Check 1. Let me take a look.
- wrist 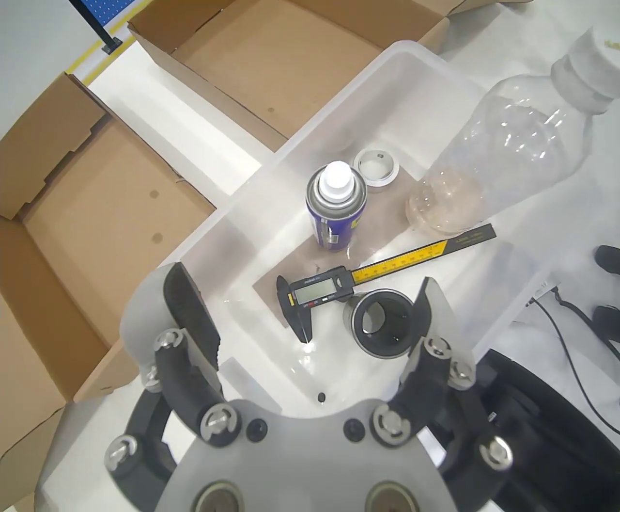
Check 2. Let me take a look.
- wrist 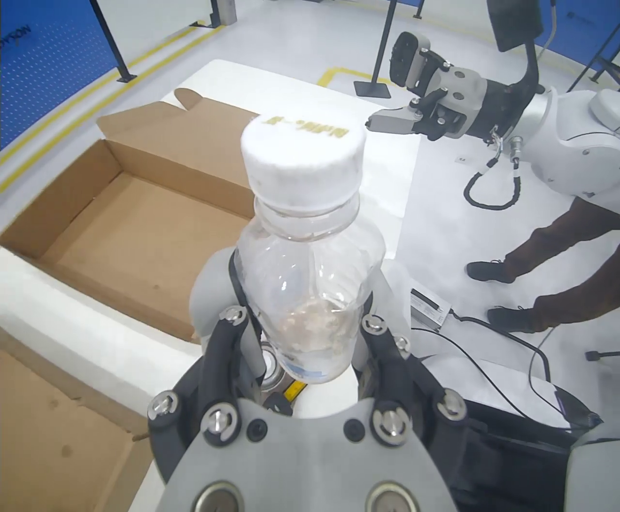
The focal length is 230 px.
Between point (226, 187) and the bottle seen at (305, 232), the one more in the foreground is the bottle seen at (305, 232).
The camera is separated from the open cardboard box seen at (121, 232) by 355 mm.
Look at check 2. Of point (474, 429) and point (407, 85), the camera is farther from point (474, 429).
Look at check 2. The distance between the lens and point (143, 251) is 344 mm.
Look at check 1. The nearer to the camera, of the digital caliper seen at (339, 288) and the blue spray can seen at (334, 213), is the blue spray can.
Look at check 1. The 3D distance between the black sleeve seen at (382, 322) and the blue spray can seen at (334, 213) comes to 133 mm.
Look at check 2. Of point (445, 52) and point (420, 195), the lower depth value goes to point (420, 195).
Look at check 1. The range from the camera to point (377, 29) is 270 mm.
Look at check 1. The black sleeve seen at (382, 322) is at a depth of 233 mm.
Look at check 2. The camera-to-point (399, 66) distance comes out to 274 mm.
